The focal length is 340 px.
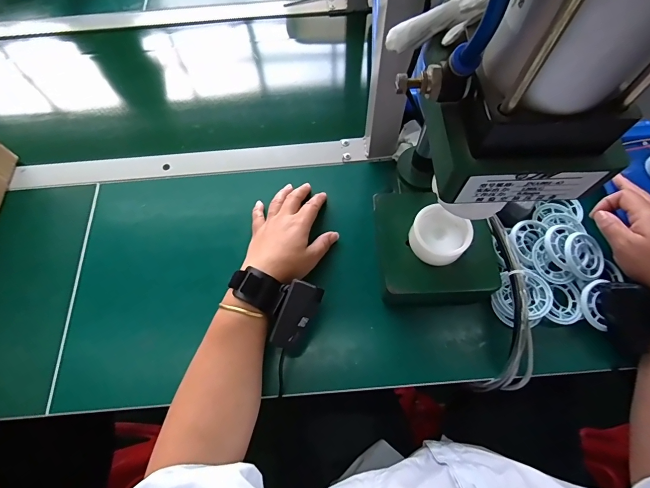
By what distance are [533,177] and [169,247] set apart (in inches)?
16.34

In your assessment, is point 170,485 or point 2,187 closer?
point 170,485

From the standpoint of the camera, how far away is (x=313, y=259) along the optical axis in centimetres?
39.7

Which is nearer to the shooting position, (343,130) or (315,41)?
(343,130)

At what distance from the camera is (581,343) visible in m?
0.39

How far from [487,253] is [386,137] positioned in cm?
18.8

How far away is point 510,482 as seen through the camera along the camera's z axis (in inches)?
11.17

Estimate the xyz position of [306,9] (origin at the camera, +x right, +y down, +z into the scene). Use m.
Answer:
(-0.034, -0.446, 0.652)

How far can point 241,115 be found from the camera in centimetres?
53.8

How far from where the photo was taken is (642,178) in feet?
1.71

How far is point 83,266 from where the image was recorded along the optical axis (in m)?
0.43

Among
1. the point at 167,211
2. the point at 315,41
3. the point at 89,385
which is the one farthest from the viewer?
the point at 315,41

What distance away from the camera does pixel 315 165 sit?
1.612 ft

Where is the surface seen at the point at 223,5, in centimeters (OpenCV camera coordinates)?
(-19.7, -46.5, 66.9)

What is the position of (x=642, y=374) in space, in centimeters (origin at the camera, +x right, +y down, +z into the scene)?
(33.9, 13.9, 36.7)

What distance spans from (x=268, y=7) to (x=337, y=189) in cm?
43.3

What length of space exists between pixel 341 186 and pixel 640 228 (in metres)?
0.34

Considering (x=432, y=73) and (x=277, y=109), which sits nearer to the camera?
(x=432, y=73)

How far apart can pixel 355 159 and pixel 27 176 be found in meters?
0.48

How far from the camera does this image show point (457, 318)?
0.41 meters

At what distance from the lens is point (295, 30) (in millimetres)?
754

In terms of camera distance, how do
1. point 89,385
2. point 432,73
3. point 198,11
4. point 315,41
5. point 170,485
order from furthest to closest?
point 315,41, point 198,11, point 89,385, point 170,485, point 432,73

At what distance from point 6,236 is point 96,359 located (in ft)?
0.77
